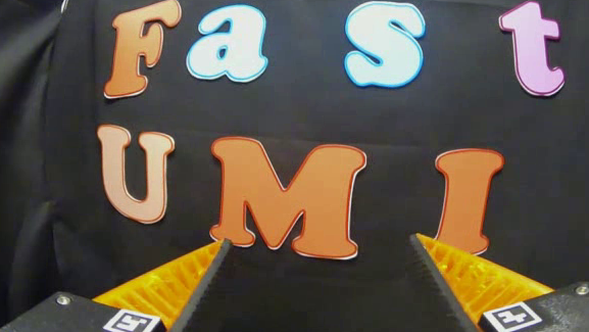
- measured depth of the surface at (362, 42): 71.1 cm
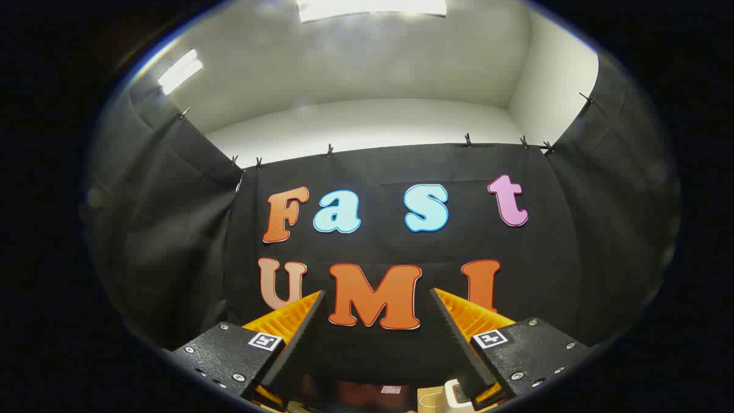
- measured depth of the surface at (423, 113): 205.0 cm
